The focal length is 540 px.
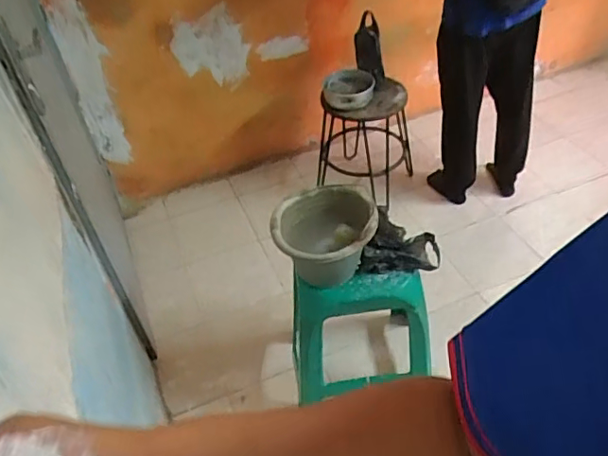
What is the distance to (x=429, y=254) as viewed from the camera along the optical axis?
4.447ft

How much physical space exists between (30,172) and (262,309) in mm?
1127

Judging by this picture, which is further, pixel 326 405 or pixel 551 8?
pixel 551 8

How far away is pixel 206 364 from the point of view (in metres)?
1.901

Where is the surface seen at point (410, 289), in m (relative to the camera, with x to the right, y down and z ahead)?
(0.270, 0.154, 1.354)

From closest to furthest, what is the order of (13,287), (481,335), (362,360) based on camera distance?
(481,335) → (13,287) → (362,360)

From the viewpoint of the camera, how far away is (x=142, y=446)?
302mm

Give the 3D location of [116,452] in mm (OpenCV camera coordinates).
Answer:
(-100, 120, 294)

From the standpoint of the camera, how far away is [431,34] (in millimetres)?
2554

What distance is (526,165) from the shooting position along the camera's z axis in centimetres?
228.4

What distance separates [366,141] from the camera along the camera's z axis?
2.679 metres

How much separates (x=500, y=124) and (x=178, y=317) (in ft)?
5.115

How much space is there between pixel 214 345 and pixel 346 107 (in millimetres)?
1055

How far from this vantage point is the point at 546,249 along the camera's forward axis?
88.30 inches

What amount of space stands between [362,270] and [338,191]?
8.30 inches

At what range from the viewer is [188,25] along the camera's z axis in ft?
7.846

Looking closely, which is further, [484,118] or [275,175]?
[275,175]

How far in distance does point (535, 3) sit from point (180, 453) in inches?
69.75

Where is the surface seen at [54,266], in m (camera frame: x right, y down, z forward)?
(-0.436, 0.067, 0.965)

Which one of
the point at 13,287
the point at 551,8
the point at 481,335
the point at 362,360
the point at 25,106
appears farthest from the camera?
the point at 551,8

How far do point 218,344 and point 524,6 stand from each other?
1.518 metres

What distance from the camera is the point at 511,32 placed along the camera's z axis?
1.735m
